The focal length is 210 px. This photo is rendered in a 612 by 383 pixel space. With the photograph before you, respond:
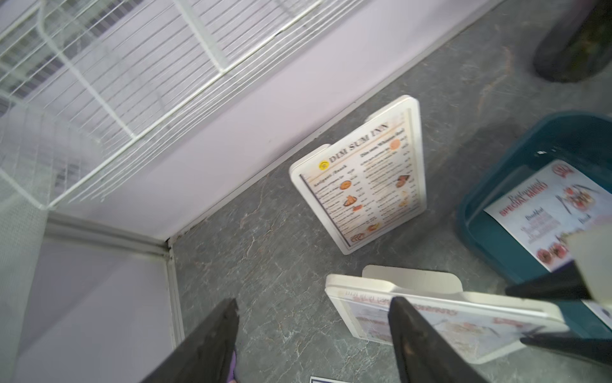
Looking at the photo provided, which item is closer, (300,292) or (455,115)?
(300,292)

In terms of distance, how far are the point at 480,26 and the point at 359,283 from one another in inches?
25.56

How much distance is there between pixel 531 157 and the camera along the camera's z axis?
35.4 centimetres

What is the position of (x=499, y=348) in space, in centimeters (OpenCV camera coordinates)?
(18.3, 14.3, 20.5)

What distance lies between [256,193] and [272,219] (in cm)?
8.3

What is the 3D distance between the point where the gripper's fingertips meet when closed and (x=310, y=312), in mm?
332

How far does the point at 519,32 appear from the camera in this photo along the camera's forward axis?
0.468 metres

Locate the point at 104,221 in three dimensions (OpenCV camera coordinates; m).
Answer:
(-0.458, 0.070, 0.480)

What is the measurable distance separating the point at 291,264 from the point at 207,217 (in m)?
0.267

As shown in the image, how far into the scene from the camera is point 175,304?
1.602 ft

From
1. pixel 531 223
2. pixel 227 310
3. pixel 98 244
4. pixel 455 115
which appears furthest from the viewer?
pixel 98 244

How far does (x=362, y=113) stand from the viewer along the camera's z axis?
0.523 metres

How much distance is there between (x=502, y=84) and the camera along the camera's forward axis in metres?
0.435

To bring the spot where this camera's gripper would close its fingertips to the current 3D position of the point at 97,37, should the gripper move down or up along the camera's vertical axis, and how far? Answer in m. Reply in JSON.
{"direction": "up", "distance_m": 0.241}

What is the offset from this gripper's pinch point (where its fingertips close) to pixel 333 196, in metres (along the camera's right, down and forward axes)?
(0.035, -0.040, 0.208)

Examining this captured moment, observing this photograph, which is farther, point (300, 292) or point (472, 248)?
point (300, 292)

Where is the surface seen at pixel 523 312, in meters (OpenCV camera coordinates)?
(0.145, 0.078, 0.145)

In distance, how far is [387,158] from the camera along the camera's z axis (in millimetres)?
285

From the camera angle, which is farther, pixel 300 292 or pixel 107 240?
pixel 107 240

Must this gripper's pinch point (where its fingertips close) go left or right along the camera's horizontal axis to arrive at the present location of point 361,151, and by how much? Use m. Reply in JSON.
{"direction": "right", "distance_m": 0.065}

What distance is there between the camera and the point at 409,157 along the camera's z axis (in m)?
0.295

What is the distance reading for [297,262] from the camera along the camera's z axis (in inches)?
16.98

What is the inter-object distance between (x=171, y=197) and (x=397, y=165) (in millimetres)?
497

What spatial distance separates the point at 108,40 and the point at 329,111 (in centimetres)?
40.8

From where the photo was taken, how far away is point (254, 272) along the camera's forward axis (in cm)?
45.4

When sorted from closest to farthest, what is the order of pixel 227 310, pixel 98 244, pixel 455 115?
pixel 227 310 → pixel 455 115 → pixel 98 244

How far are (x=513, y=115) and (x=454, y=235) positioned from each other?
25.2 centimetres
